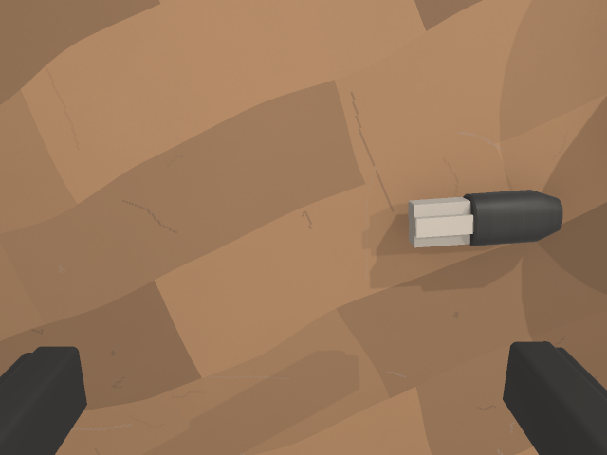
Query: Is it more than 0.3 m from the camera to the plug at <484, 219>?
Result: no
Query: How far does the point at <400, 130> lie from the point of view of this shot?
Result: 0.127 m
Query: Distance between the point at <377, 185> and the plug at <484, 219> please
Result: 0.029 m
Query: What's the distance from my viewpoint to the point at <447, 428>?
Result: 0.149 m
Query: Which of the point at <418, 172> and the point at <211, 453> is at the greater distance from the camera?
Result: the point at <211, 453>
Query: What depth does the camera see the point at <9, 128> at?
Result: 0.127 m
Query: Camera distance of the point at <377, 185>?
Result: 0.131 m
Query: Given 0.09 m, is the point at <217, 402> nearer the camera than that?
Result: no
